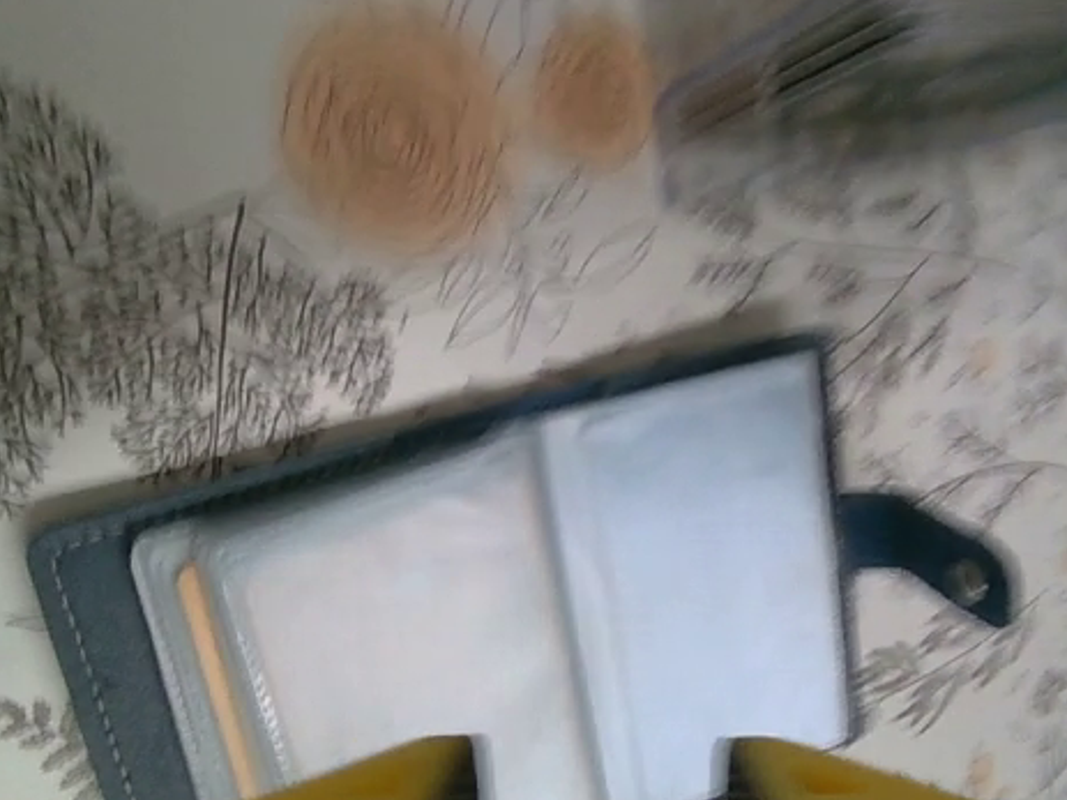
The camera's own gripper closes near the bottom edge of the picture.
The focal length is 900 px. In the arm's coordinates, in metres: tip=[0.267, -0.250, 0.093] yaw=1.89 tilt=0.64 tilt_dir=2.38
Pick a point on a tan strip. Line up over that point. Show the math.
Tan strip: pixel (192, 591)
Where the gripper would land: (370, 597)
Gap right in the picture: about -0.028 m
Gap up in the picture: about 0.006 m
Picture right, in the arm's axes = (cos(yaw), sin(yaw)) = (cos(1.89), sin(1.89)) = (-0.314, 0.949)
Picture up, in the arm's axes = (-sin(yaw), cos(yaw)) = (-0.949, -0.314)
Move = gap right * picture right + gap up * picture up = -0.028 * (-0.314, 0.949) + 0.006 * (-0.949, -0.314) = (0.003, -0.028) m
New position = tip + move = (0.267, -0.250) + (0.003, -0.028) = (0.270, -0.278) m
Length of the move = sqrt(0.003^2 + (-0.028)^2) = 0.028 m
Lined up before the move (within 0.02 m)? 0.028 >= 0.02, so no
